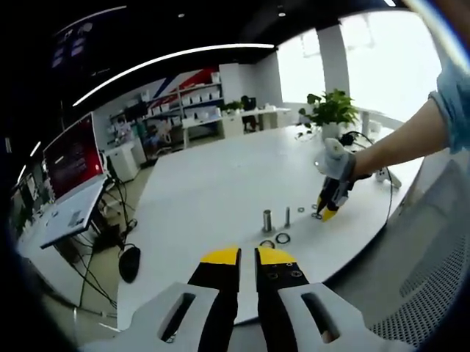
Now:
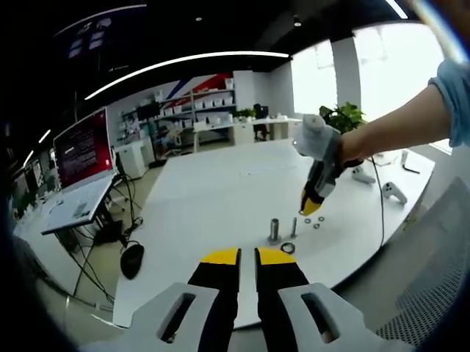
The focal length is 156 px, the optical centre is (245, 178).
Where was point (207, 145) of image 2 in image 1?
[197, 140]
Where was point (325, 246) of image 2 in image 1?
[321, 235]
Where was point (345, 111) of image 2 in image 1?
[333, 97]
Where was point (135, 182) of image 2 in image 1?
[126, 185]
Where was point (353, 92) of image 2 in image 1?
[341, 78]
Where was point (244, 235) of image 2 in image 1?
[237, 228]
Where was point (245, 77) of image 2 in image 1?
[231, 70]
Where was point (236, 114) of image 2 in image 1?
[224, 108]
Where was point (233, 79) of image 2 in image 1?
[219, 73]
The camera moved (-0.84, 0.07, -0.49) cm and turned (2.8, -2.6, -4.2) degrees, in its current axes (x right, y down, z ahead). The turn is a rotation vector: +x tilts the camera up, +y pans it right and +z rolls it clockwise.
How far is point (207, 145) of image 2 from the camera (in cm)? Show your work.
In image 1: (197, 140)
Lens distortion: small
Corrected for the turn = (197, 140) rotated by (-2.8, 2.6, 4.2) degrees = (208, 145)
Disparity in x = 208 - 207 = 1 px, too small to triangulate
Depth by eye ~ 470.6 cm
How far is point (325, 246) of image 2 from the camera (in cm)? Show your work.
In image 1: (321, 235)
Lens distortion: too large to triangulate
Depth by eye ~ 31.2 cm
